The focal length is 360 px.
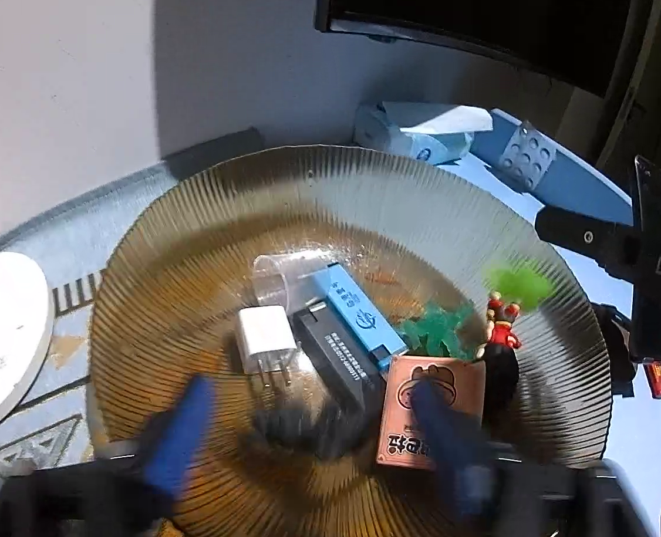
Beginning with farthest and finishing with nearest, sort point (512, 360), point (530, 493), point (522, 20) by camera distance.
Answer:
point (522, 20)
point (512, 360)
point (530, 493)

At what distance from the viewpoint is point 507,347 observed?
18.8 cm

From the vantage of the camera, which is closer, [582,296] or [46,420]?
[46,420]

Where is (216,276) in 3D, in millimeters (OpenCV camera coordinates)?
(-71, 4, 217)

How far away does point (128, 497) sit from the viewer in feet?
0.184

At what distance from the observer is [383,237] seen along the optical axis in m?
0.290

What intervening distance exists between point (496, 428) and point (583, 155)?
1613mm

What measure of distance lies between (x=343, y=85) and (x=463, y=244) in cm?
23.0

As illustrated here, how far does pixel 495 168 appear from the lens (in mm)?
462

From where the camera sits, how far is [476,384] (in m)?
0.156

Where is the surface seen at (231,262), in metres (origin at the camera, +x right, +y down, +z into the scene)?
(-0.064, -0.004, 0.229)

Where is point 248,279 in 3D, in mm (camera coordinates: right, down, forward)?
(-55, 7, 235)

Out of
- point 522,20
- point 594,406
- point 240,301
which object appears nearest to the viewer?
point 594,406

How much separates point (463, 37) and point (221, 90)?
23.2 cm

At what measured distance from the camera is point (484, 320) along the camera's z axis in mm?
248

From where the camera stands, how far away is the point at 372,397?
0.182 meters

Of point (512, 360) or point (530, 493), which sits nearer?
point (530, 493)

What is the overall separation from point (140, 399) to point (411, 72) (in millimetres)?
463

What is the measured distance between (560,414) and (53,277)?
348mm

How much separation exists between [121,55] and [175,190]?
0.142 meters

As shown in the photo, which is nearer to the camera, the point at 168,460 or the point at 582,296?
the point at 168,460

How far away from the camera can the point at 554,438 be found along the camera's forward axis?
5.67 inches

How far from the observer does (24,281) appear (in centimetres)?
18.9
